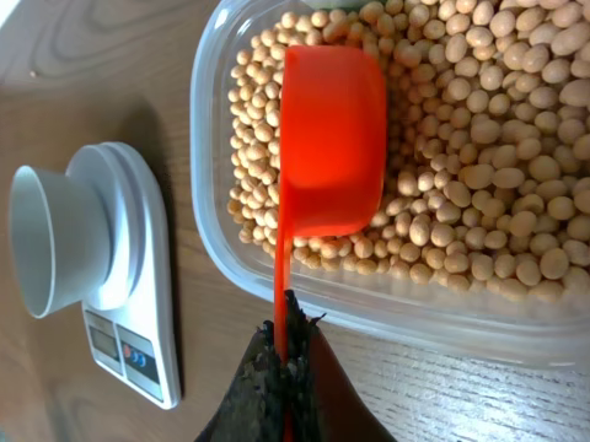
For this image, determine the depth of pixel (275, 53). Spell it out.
six inches
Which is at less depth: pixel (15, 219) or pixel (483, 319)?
pixel (483, 319)
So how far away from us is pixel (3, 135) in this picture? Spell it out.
twenty-six inches
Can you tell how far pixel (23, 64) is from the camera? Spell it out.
twenty-two inches
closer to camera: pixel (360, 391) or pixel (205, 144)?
pixel (205, 144)
